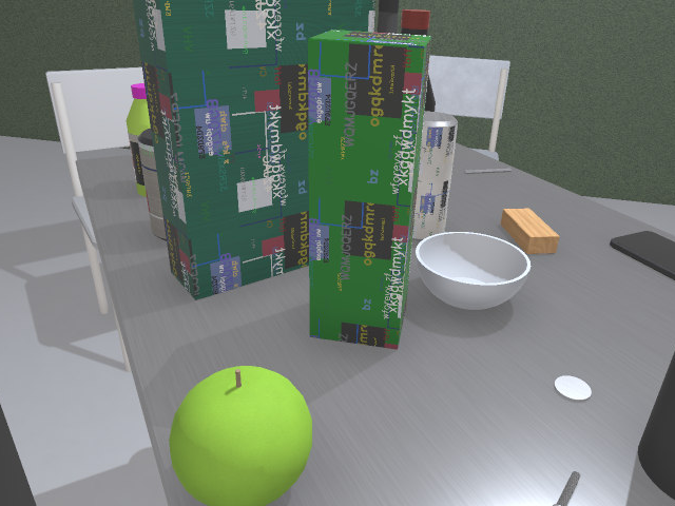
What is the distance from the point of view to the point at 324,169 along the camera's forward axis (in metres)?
0.37

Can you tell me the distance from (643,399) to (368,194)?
0.808 feet

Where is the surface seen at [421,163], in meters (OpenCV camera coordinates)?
(0.087, -0.093, 0.554)

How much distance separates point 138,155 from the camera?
2.198 feet

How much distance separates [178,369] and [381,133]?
22.4cm

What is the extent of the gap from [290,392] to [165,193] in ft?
0.84

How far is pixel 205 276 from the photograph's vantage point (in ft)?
1.56

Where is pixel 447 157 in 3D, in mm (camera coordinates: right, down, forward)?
(115, -99, 554)

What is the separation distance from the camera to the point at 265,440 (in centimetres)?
26.5

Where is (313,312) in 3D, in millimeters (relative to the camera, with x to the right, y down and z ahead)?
(-18, 47, 424)

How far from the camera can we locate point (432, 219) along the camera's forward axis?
1.908 ft

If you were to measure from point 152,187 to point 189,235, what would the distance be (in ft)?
0.43

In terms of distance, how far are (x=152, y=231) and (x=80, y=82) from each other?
1.34 m

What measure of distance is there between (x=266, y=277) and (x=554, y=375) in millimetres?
269

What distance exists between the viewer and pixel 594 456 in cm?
32.9

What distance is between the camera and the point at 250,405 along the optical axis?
272 mm

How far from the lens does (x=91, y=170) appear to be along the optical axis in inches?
30.62

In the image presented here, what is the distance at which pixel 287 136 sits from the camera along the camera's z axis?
1.538 ft
